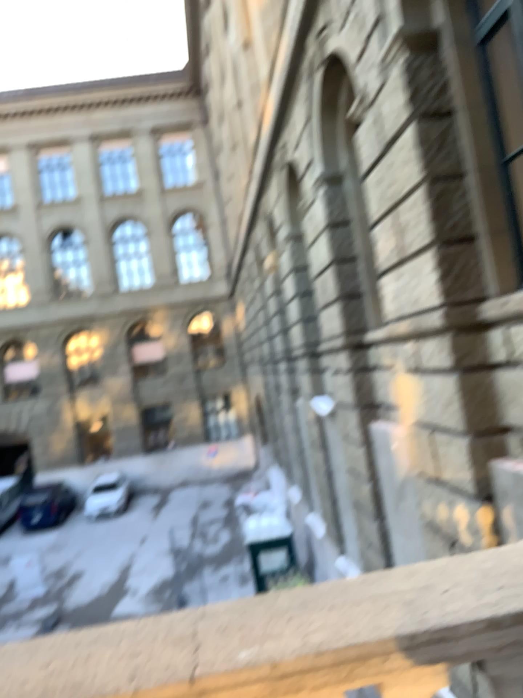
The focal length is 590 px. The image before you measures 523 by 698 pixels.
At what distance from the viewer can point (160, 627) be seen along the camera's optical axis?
1.33m

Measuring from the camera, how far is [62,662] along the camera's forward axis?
3.88ft

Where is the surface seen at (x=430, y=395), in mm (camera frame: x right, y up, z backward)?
(1417, -449, -4898)

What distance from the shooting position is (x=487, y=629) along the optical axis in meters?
1.20

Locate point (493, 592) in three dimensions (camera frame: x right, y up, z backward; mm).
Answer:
(474, -510, -1199)

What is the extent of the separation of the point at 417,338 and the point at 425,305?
1.00 ft

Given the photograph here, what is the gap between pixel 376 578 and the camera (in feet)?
4.50

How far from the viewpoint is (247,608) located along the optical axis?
1342 millimetres

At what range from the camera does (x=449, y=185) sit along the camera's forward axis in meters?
4.75

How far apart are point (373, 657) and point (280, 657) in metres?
0.19

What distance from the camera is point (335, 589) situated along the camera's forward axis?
1.31 meters

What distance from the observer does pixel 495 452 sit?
4.56 m

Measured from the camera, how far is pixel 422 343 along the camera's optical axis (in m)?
4.89

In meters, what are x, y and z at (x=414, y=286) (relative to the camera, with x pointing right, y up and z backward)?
(1.30, 0.46, -4.96)
